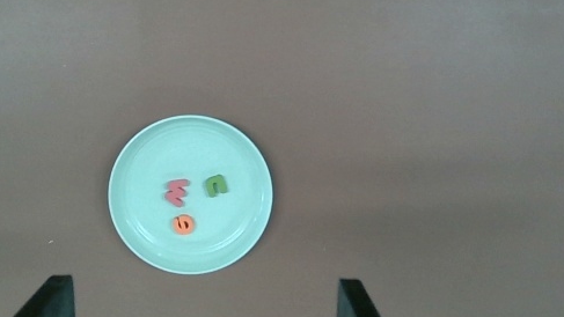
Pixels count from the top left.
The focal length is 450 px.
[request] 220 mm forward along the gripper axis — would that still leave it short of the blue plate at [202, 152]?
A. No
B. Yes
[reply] B
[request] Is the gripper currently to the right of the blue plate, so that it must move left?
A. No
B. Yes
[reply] B
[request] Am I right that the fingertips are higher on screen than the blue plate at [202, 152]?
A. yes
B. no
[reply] B
